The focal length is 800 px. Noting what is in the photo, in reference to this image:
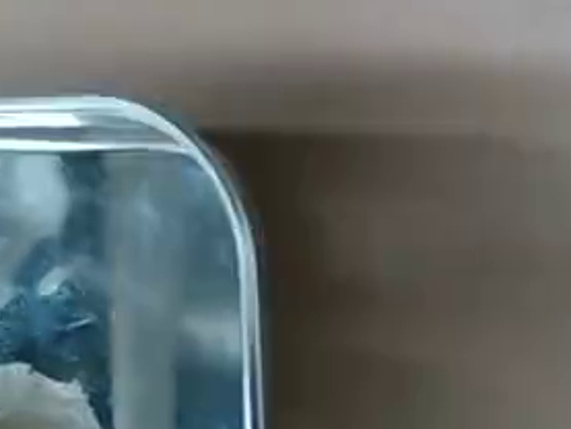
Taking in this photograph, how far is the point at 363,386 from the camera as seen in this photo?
222 mm

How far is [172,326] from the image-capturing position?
0.600 ft

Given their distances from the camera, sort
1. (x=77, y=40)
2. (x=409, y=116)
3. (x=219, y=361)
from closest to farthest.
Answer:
1. (x=219, y=361)
2. (x=409, y=116)
3. (x=77, y=40)

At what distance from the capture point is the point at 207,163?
15.3 cm

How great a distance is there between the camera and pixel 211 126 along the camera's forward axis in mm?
218

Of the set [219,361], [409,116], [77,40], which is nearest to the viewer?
[219,361]

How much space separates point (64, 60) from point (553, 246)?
14.2cm

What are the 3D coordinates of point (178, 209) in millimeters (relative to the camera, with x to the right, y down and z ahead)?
(-23, -1, 176)

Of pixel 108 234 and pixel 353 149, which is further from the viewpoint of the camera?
pixel 353 149

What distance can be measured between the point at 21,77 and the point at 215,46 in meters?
0.059

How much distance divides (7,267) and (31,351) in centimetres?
2.2

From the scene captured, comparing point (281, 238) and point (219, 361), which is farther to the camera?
point (281, 238)

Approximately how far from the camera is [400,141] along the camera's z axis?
0.205m

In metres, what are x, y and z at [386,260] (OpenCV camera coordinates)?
(0.027, 0.012, 0.213)

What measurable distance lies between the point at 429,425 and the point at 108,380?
0.291 feet

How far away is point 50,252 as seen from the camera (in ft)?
0.643

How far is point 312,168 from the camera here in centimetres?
21.3

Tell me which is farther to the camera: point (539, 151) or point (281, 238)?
point (281, 238)

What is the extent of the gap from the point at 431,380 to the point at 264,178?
0.072 metres

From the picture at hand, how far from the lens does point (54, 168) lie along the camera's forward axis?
192 millimetres

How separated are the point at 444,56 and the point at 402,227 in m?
0.045

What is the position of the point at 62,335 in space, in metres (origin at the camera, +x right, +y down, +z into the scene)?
(-0.054, 0.029, 0.197)

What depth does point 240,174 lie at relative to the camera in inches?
8.62
